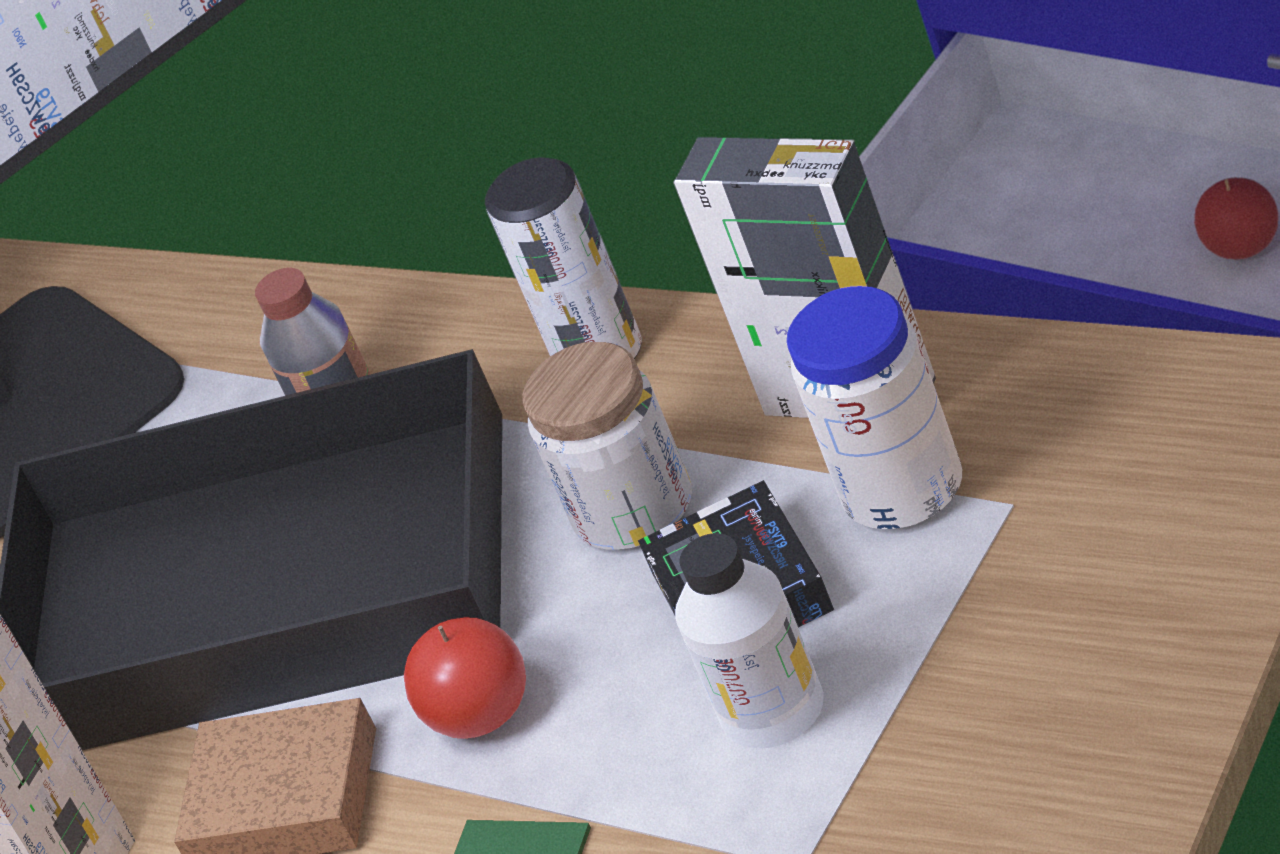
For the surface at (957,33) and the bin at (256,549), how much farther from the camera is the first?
About 3.5 ft.
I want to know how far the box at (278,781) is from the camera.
The camera is 6.7 ft from the box at (278,781).
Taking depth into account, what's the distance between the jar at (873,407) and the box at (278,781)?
Close to 1.2 ft.
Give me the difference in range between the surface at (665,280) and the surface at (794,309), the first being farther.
by 4.7 ft
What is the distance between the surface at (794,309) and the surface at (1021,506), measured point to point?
Straight line: 0.5 ft.
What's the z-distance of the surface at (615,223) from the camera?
Looks like 11.8 ft.
